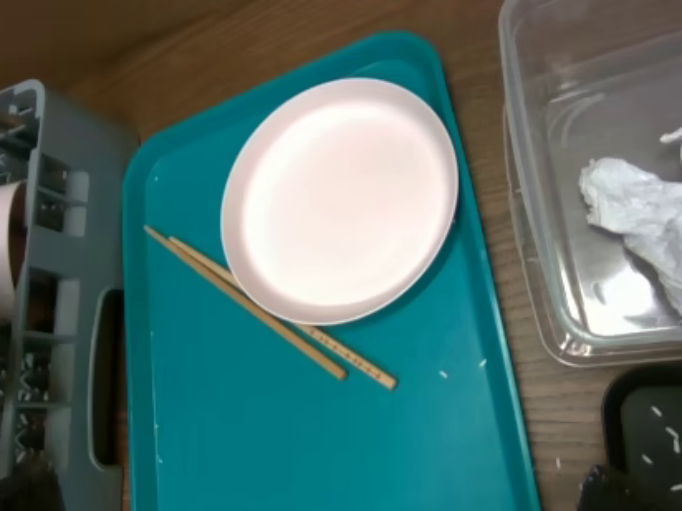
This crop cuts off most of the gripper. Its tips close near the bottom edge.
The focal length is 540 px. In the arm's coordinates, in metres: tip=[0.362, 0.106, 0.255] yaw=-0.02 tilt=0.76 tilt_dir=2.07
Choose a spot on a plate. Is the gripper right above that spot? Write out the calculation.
Plate: pixel (343, 182)
Spot straight below the gripper: (502, 435)
Offset right in the image ≈ -0.103 m
Offset up in the image ≈ 0.183 m
Image right, in the arm's axes = (cos(yaw), sin(yaw)) = (cos(-0.02), sin(-0.02)) = (1.000, -0.020)
Image up, in the arm's axes = (-sin(yaw), cos(yaw)) = (0.020, 1.000)
Move = offset right × image right + offset up × image up = -0.103 × (1.000, -0.020) + 0.183 × (0.020, 1.000) = (-0.099, 0.185) m
Goal = tip + move = (0.362, 0.106) + (-0.099, 0.185) = (0.263, 0.291) m
Length of the move = √((-0.099)² + 0.185²) = 0.210 m
Lined up (within 0.02 m)? 0.210 ≥ 0.02, so no
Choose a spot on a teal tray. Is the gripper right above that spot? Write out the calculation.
Teal tray: pixel (328, 487)
Spot straight below the gripper: (502, 435)
Offset right in the image ≈ -0.117 m
Offset up in the image ≈ -0.036 m
Image right, in the arm's axes = (cos(yaw), sin(yaw)) = (cos(-0.02), sin(-0.02)) = (1.000, -0.020)
Image up, in the arm's axes = (-sin(yaw), cos(yaw)) = (0.020, 1.000)
Move = offset right × image right + offset up × image up = -0.117 × (1.000, -0.020) + (-0.036) × (0.020, 1.000) = (-0.118, -0.034) m
Goal = tip + move = (0.362, 0.106) + (-0.118, -0.034) = (0.244, 0.072) m
Length of the move = √((-0.118)² + (-0.034)²) = 0.123 m
Lined up (within 0.02 m)? 0.123 ≥ 0.02, so no
